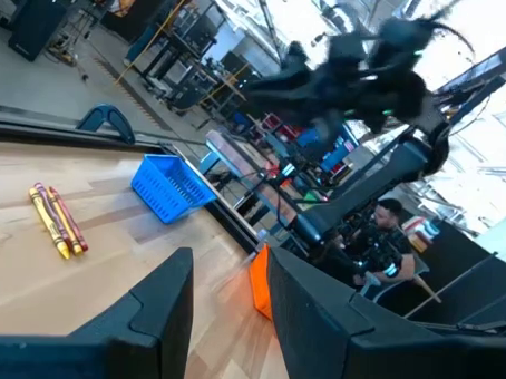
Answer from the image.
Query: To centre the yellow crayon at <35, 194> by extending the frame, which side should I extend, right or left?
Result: left
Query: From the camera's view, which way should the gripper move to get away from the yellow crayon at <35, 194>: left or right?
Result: right
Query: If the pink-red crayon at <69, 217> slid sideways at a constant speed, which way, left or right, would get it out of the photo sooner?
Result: left
